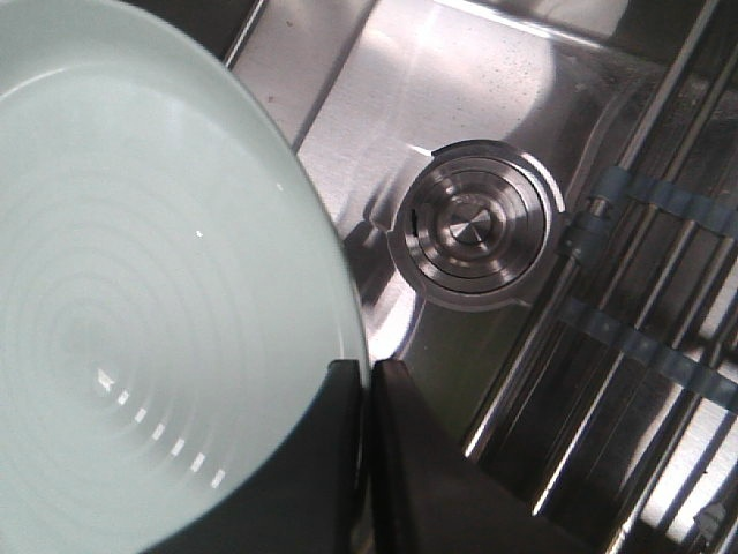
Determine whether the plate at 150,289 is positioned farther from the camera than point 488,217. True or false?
false

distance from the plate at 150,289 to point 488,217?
around 325 millimetres

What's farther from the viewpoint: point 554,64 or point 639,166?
point 554,64

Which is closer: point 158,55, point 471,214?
point 158,55

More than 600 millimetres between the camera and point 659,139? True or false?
false

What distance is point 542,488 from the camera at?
around 291 millimetres

